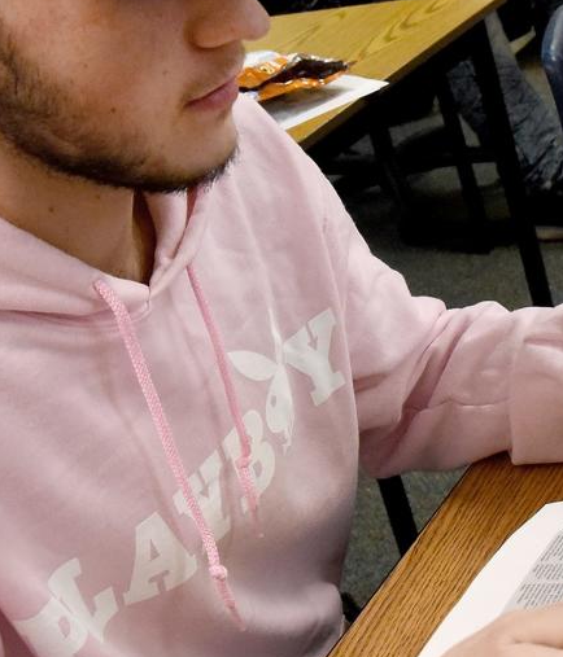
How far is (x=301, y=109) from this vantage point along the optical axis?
193 cm

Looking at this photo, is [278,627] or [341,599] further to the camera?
[341,599]

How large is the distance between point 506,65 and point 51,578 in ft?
9.31

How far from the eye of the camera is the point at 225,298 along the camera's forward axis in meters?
0.94

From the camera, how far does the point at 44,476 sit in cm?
77

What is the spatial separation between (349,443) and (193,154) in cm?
33

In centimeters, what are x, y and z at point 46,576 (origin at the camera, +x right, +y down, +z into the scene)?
(-14, 15, 77)

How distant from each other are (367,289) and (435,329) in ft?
0.24

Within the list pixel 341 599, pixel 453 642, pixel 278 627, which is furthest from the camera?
pixel 341 599

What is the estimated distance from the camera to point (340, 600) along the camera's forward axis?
1.06 meters

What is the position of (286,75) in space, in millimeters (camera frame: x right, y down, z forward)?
(8, -417, 2026)

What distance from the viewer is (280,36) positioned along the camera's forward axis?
97.7 inches

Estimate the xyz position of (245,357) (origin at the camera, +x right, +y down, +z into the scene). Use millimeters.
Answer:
(-26, 21, 929)

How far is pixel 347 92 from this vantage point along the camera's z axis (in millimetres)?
1940

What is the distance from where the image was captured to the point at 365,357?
40.9 inches

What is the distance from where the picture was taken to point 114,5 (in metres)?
0.69

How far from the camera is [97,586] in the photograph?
31.7 inches

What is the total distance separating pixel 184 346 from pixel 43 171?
16cm

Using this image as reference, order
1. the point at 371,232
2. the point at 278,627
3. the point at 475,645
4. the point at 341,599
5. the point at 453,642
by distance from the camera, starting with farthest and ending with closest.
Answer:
the point at 371,232
the point at 341,599
the point at 278,627
the point at 453,642
the point at 475,645

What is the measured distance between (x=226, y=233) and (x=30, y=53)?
11.2 inches

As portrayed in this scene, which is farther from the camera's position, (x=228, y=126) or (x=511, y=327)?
(x=511, y=327)

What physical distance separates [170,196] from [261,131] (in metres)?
0.13

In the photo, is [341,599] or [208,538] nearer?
[208,538]
